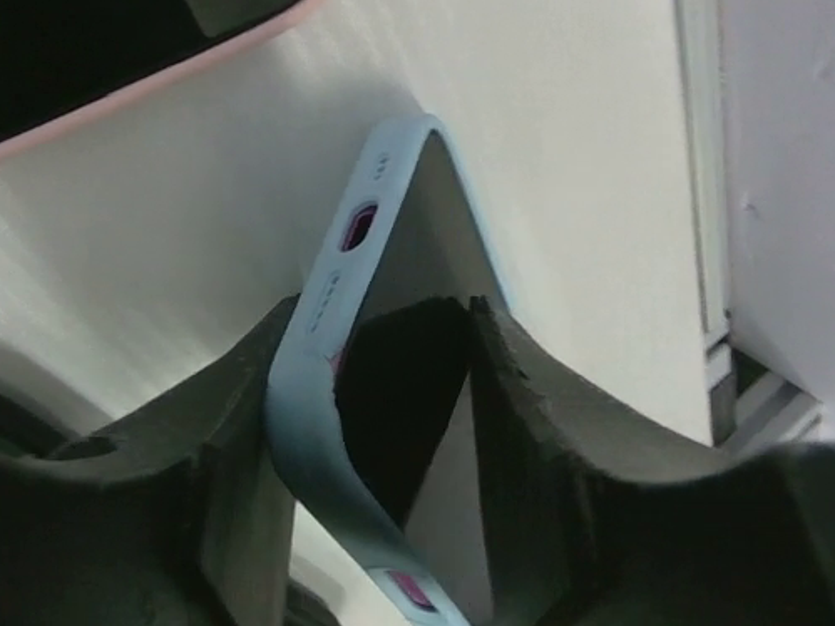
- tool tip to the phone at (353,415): 1.9 in
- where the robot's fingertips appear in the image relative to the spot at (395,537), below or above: above
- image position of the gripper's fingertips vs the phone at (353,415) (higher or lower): higher
